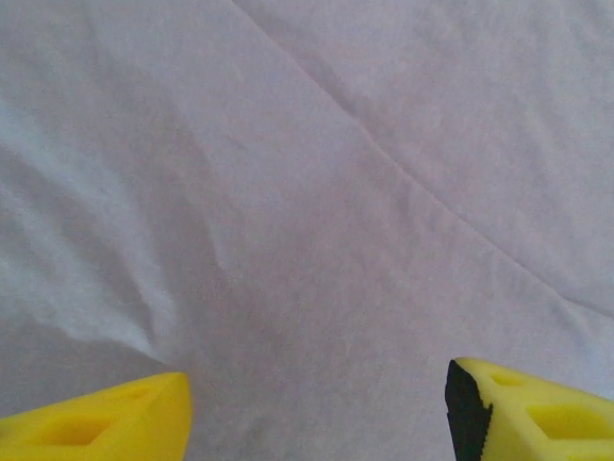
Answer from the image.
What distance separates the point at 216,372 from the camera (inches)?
Estimated at 5 in.

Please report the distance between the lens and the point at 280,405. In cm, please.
Roughly 13 cm.

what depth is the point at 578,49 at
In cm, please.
It's roughly 17 cm from the lens.

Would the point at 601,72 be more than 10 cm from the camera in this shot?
yep

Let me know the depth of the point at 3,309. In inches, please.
Its depth is about 4 in.

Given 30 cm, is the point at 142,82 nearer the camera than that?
yep

